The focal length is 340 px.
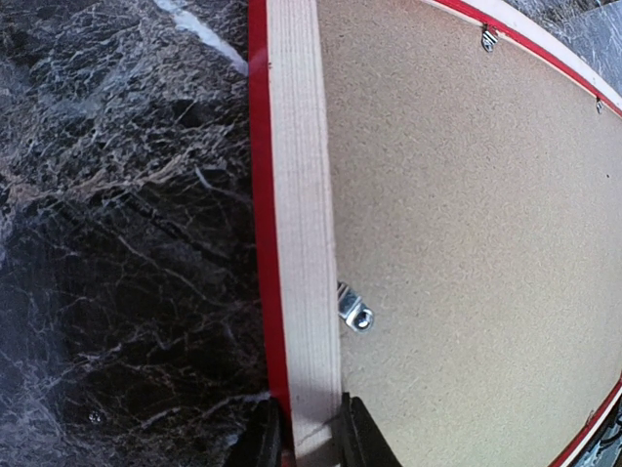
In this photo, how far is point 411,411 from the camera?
10.9 cm

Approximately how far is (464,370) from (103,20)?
0.179 meters

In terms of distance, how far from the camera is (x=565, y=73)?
15.6 centimetres

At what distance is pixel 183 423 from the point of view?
87mm

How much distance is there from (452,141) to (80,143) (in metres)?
0.121

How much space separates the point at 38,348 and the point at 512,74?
21.4 centimetres

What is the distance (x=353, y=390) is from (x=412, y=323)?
0.029 metres

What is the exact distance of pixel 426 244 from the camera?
0.354 ft

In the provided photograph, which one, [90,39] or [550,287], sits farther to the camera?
[550,287]

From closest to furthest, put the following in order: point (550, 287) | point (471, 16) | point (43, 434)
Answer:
point (43, 434) < point (471, 16) < point (550, 287)

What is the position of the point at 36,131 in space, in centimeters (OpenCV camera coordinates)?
(-7.6, -2.8, 6.8)

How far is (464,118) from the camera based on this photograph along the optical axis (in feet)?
0.376

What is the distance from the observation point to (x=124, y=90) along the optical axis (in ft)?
0.256

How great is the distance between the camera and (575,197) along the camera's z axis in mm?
154

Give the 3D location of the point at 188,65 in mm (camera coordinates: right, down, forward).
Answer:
(-35, -49, 85)

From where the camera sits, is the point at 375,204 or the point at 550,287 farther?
the point at 550,287

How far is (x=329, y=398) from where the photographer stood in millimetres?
84

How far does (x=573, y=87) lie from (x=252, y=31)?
0.689ft

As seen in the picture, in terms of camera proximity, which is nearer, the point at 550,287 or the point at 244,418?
the point at 244,418

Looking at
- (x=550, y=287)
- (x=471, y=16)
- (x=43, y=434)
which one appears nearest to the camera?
(x=43, y=434)

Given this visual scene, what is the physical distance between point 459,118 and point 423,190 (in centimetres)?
3.5

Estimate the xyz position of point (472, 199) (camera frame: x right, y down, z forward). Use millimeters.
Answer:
(61, -13, 116)

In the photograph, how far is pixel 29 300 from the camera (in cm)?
6.9
